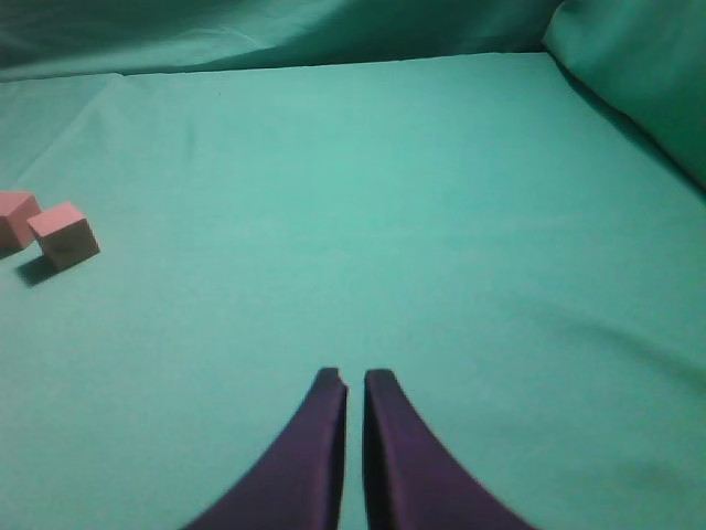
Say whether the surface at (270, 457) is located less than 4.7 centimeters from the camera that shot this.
No.
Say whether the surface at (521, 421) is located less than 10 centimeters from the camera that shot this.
No.
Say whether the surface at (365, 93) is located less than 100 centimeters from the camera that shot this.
Yes.
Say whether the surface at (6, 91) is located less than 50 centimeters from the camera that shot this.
No.
